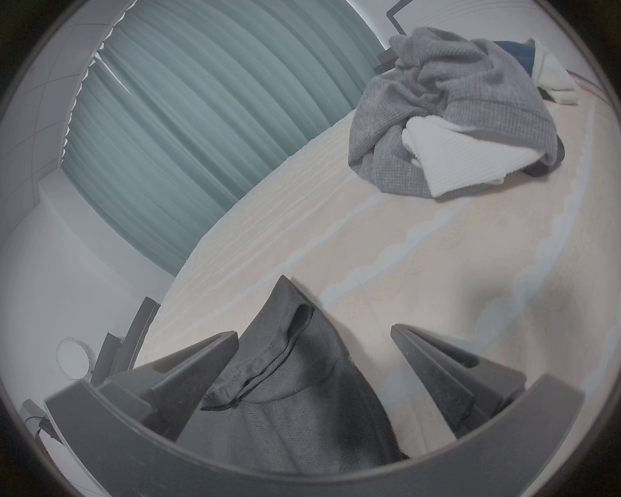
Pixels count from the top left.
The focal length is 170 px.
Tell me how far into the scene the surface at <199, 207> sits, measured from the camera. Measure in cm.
142.2
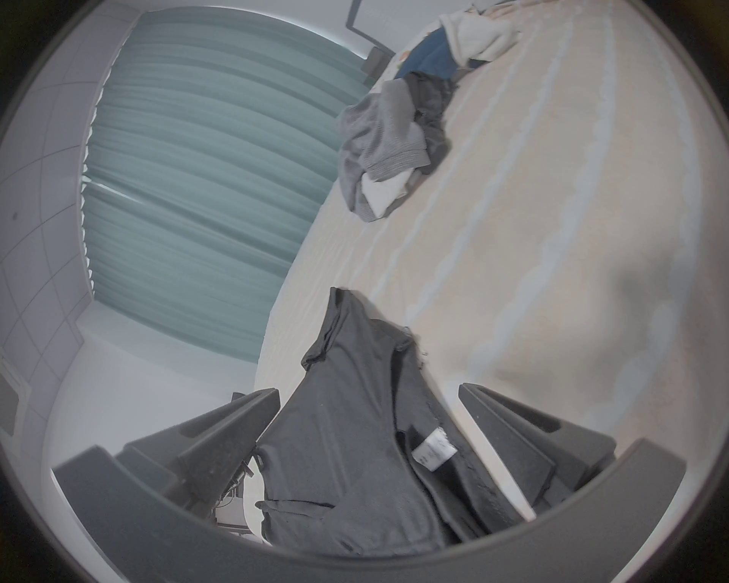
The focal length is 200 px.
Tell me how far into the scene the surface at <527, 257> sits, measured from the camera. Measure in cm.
10.6
